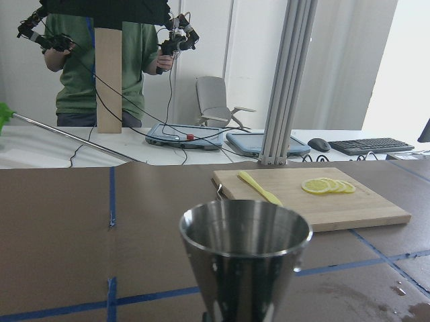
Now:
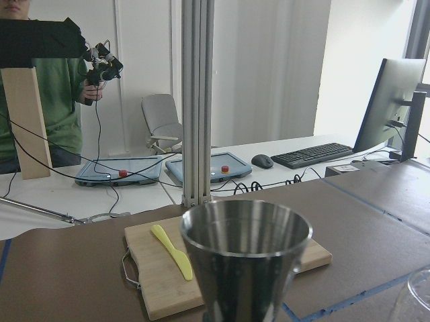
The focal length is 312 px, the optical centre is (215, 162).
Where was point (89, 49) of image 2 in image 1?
[171, 18]
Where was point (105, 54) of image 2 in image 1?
[184, 24]
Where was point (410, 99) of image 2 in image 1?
out of view
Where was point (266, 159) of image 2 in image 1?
[323, 143]
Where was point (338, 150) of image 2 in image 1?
[395, 144]
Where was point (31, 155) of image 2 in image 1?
[109, 109]
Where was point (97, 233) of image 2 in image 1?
[188, 173]
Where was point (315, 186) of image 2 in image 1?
[382, 165]
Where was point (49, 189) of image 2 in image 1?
[122, 143]
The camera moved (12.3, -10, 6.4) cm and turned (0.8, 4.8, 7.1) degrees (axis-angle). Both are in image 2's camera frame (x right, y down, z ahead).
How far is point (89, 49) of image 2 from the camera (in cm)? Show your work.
Same point in image 1: (171, 18)
Lens distortion: small
Corrected for the turn = (171, 18) rotated by (-0.8, -4.8, -7.1) degrees = (127, 29)
Shift in x = 127 - 89 = 38 px
Pixels from centre = 127 - 215 = -88 px
Depth = (focal length × move right - pixels from centre × move ahead) / shift = (312 × 12.3 - (-88) × 6.4) / 38 = (3837.6 - (-563.2)) / 38 = 4400.8 / 38 = 115.8 cm
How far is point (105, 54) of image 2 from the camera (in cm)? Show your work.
Same point in image 1: (184, 24)
Lens distortion: small
Corrected for the turn = (184, 24) rotated by (-0.8, -4.8, -7.1) degrees = (141, 34)
Shift in x = 141 - 105 = 36 px
Pixels from centre = 141 - 215 = -74 px
Depth = (focal length × move right - pixels from centre × move ahead) / shift = (312 × 12.3 - (-74) × 6.4) / 36 = (3837.6 - (-473.6)) / 36 = 4311.2 / 36 = 119.8 cm
